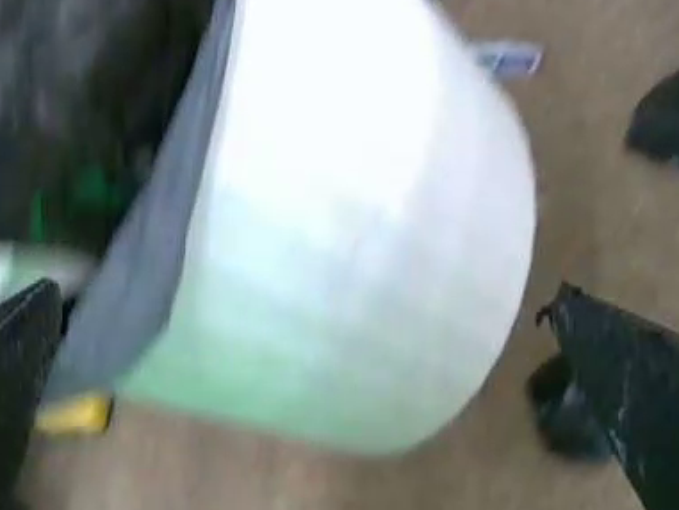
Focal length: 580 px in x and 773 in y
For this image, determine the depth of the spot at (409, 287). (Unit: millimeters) 272 mm or so.
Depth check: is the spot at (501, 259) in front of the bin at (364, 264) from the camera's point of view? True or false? False
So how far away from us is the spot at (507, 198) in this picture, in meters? That's 0.312 m.
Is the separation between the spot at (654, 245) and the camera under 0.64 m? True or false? True
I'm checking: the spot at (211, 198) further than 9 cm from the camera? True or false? True
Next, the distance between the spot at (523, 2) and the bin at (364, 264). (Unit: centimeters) approx 38.7 cm
